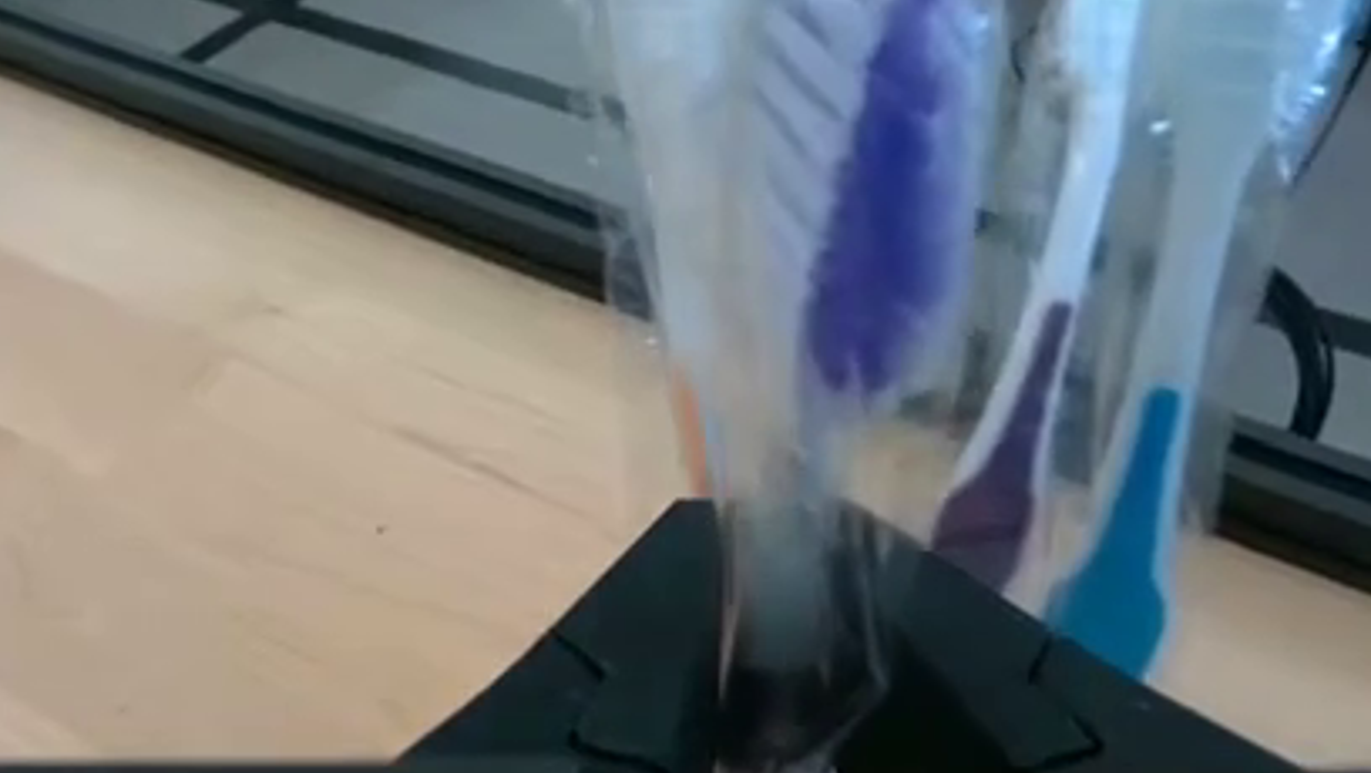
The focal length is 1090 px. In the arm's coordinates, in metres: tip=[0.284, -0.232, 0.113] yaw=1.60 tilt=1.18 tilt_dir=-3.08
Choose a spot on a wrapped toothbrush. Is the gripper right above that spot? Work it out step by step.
Wrapped toothbrush: at (838, 146)
Spot straight below the gripper: (762, 538)
Error right in the picture ~ 0.005 m
Error up in the picture ~ 0.001 m
Picture right, in the arm's axes = (cos(yaw), sin(yaw)) = (cos(1.60), sin(1.60)) = (-0.029, 1.000)
Picture up, in the arm's axes = (-sin(yaw), cos(yaw)) = (-1.000, -0.029)
Move = error right * picture right + error up * picture up = 0.005 * (-0.029, 1.000) + 0.001 * (-1.000, -0.029) = (-0.001, 0.005) m
Goal = tip + move = (0.284, -0.232) + (-0.001, 0.005) = (0.283, -0.227) m
Distance to move = sqrt((-0.001)**2 + 0.005**2) = 0.005 m
Lined up (within 0.02 m)? 0.005 < 0.02, so yes
